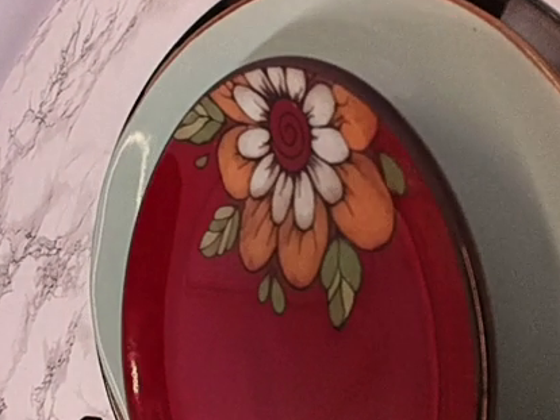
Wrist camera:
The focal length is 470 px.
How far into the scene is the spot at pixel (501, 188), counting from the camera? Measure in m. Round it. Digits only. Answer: 0.11
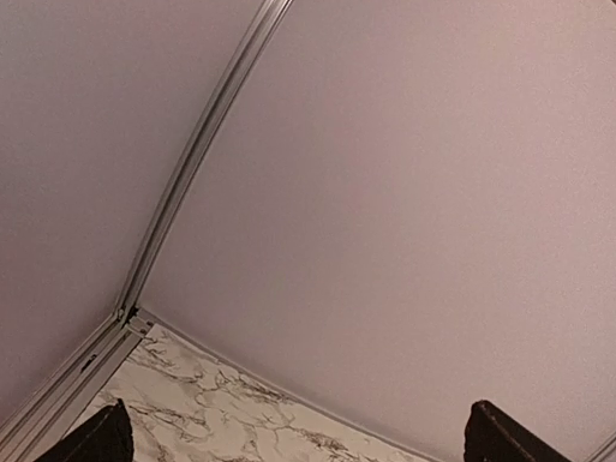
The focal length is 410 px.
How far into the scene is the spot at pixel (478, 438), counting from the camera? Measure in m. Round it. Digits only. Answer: 0.09
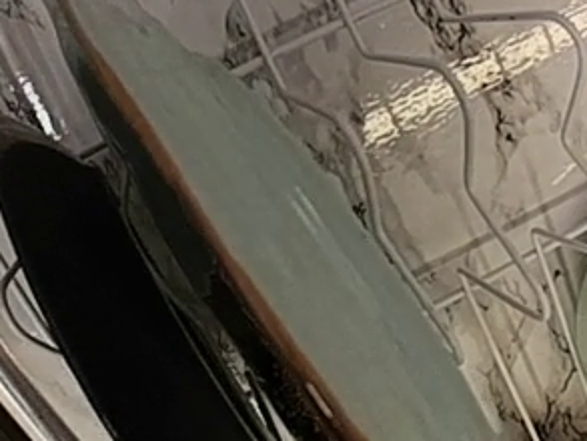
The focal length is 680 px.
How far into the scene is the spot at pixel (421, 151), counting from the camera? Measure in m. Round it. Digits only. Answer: 0.26
